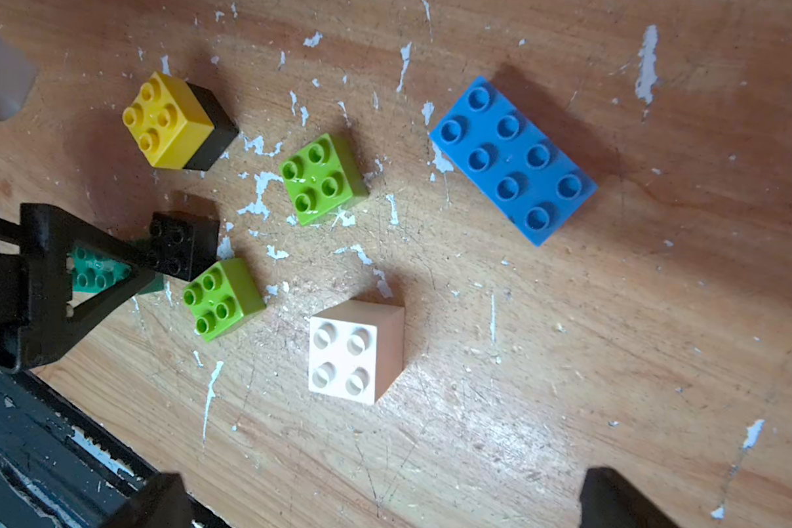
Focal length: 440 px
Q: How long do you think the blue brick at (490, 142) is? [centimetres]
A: 6.3 cm end to end.
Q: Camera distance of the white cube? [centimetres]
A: It's roughly 19.0 cm from the lens.
